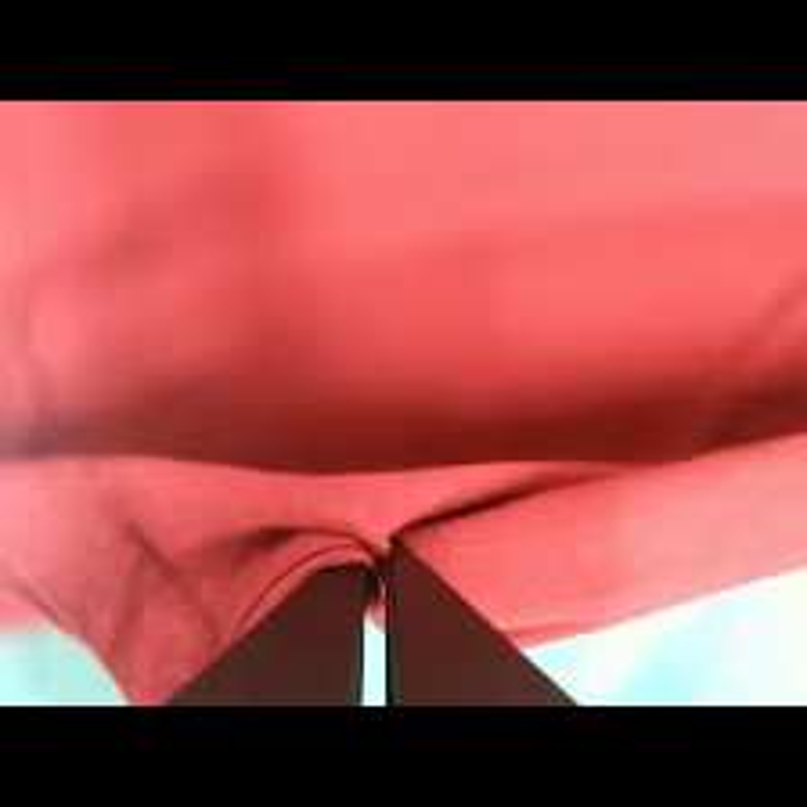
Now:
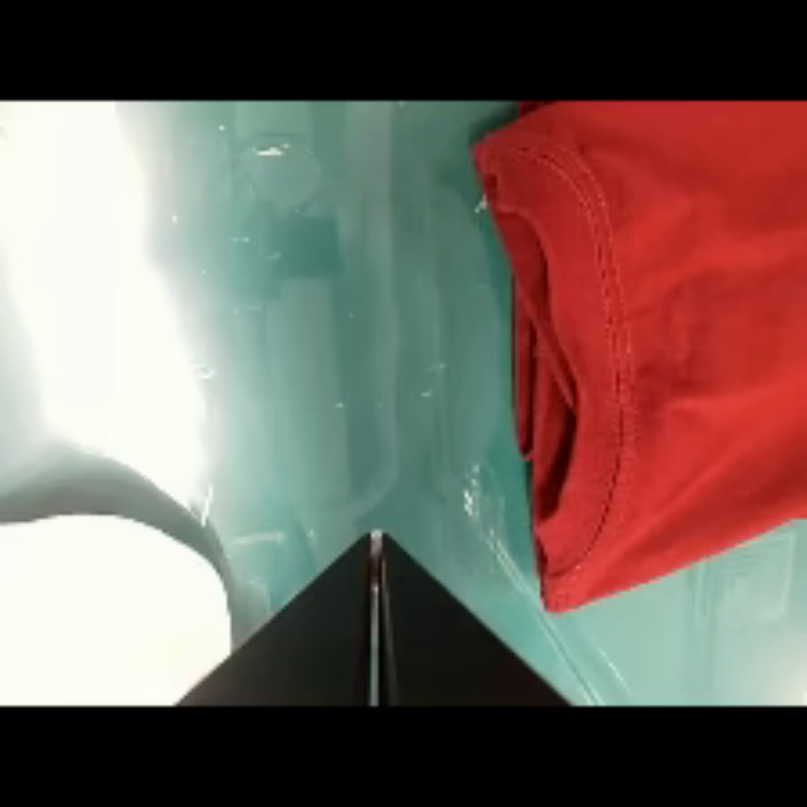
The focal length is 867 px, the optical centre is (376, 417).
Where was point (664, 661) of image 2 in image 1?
out of view
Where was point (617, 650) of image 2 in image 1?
out of view
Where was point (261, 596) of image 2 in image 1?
out of view
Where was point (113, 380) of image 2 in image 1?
out of view
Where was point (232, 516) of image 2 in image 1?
out of view
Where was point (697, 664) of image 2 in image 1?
out of view
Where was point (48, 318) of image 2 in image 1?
out of view
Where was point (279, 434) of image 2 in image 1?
out of view
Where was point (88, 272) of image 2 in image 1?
out of view
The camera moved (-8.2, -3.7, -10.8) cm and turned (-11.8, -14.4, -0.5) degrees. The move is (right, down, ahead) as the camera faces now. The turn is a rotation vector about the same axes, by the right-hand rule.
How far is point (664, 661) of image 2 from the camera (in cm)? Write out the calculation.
Match in image 1: out of view, so can't triangulate
Depth by eye ≈ 41.3 cm
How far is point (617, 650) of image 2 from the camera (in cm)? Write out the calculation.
Match in image 1: out of view, so can't triangulate
Depth by eye ≈ 40.6 cm
